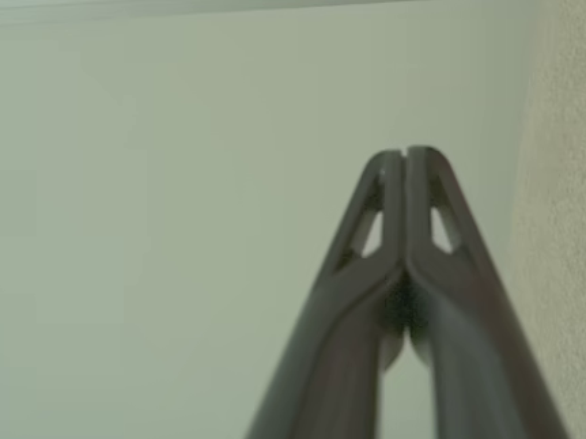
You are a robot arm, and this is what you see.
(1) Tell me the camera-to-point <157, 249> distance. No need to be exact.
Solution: about 77 centimetres
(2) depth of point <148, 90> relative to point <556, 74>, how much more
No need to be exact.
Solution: about 33 centimetres
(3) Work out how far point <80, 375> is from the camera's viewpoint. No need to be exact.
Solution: about 90 centimetres
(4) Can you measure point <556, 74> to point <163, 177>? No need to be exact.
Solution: about 47 centimetres
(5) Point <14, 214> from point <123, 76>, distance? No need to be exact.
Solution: about 20 centimetres
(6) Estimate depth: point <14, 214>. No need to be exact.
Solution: about 73 centimetres
